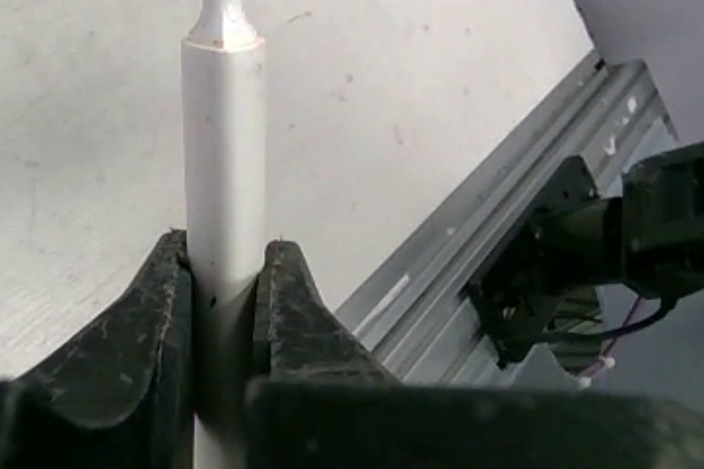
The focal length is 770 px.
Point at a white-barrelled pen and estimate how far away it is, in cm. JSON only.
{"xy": [222, 51], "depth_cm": 10.8}
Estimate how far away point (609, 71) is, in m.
0.75
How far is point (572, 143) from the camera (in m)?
0.65
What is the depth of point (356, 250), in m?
0.46
